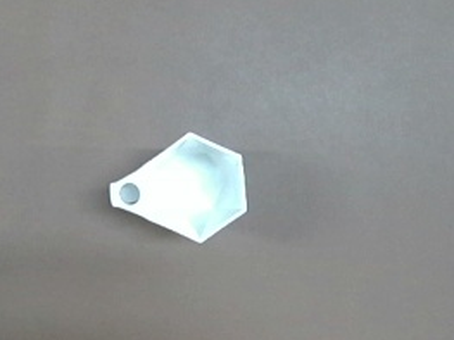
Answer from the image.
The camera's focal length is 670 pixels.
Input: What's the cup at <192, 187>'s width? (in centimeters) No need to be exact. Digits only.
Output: 10
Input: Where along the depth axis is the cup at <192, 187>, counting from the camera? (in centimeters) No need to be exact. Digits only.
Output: 60
